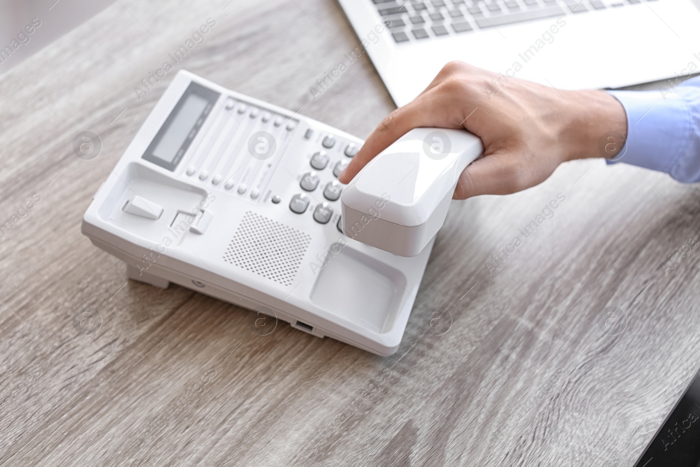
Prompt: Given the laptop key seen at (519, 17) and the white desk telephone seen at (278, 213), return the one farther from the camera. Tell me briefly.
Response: The laptop key, by depth.

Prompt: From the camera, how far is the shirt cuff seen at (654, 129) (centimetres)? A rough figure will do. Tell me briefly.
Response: 48 cm, roughly.

